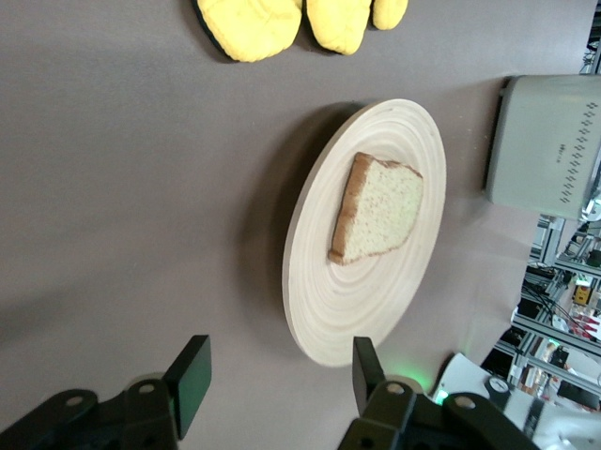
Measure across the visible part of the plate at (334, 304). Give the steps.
Physical span ≈ 28.3 cm
Opposite edges: (318, 363), (406, 100)
Apparent span = √((406 − 318)² + (363 − 100)²) = 277 px
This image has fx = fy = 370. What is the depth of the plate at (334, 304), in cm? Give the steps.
Depth = focal length × physical span / apparent span = 370 × 28.3 / 277 = 37.8 cm
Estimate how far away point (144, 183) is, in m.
0.24
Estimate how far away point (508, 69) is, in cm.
67.2
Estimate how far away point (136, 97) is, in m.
0.22
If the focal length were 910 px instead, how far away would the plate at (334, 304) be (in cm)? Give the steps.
Depth = focal length × physical span / apparent span = 910 × 28.3 / 277 = 93.0 cm
